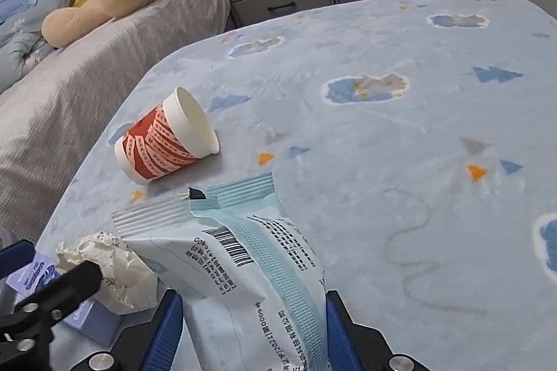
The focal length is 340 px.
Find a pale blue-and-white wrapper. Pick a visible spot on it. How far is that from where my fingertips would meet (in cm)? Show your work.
Where the fingertips would meet: at (254, 306), depth ≈ 12.9 cm
Pale blue-and-white wrapper: at (249, 277), depth ≈ 10.3 cm
Ahead = object depth - fingertip depth = 10.3 - 12.9 = -2.6 cm
Right of the fingertips ≈ -0.2 cm
Down from the fingertips ≈ -1.7 cm
Distance = √(ahead² + right² + down²) = √((-2.6)² + (-0.2)² + (-1.7)²) = 3.1 cm
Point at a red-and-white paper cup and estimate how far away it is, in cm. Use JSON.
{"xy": [175, 133], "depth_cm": 27.3}
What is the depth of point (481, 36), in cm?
29.8
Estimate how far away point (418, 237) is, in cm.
18.9
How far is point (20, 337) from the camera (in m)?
0.110
